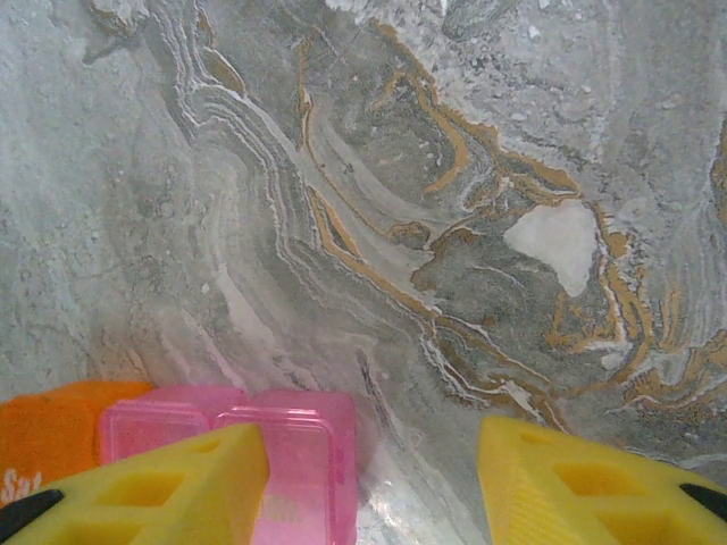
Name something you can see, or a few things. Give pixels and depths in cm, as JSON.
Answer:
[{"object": "pink box", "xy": [284, 454], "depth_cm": 9.8}]

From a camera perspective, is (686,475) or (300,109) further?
(300,109)

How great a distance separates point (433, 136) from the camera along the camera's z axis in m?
0.106

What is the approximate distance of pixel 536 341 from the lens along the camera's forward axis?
10.3 centimetres

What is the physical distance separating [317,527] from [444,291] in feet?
0.201

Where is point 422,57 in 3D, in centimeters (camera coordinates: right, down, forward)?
(1.4, -5.1, 10.5)

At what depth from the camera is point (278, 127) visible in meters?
0.113

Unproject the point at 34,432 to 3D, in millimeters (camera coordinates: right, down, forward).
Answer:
(-79, 38, 104)

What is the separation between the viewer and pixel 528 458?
0.072 metres

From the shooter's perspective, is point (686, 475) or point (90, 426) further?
point (90, 426)

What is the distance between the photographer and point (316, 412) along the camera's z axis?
98 mm

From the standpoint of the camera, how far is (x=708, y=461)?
3.80 inches

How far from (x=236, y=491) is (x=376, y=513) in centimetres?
5.0

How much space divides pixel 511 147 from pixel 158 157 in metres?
0.092

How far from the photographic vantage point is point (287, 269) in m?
0.115

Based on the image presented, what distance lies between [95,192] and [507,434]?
0.124m

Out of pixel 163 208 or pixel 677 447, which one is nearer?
pixel 677 447

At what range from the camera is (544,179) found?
0.331ft
